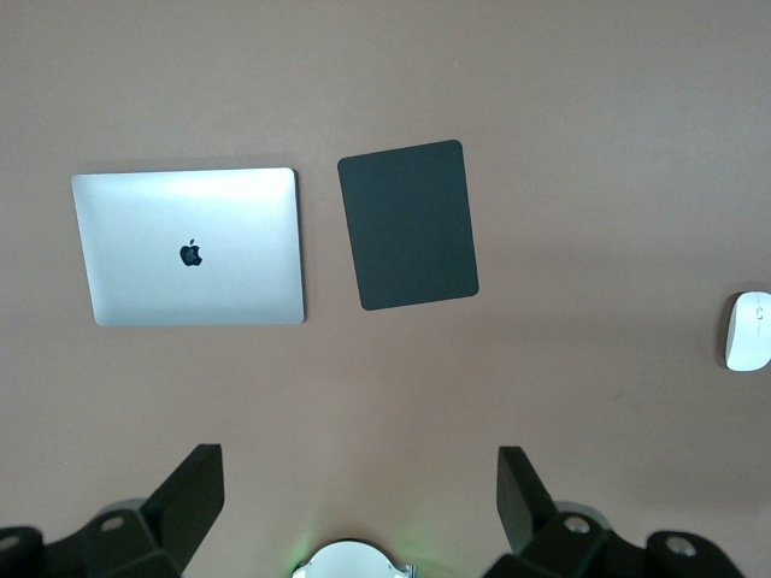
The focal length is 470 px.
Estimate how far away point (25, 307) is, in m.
0.67
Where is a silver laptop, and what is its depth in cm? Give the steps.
Position in the image: (190, 247)
Endpoints: (84, 252), (299, 245)
Span in the image = √((299 − 84)² + (252 − 245)²) = 215 px
Physical span ≈ 30.3 cm
Depth = focal length × physical span / span in the image = 470 × 30.3 / 215 = 66.2 cm
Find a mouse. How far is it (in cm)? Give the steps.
Position in the image: (748, 343)
Endpoints: (748, 293), (748, 370)
Span in the image = 370 − 293 = 77 px
Physical span ≈ 10.9 cm
Depth = focal length × physical span / span in the image = 470 × 10.9 / 77 = 66.5 cm
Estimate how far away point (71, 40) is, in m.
0.59
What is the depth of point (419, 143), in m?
0.61
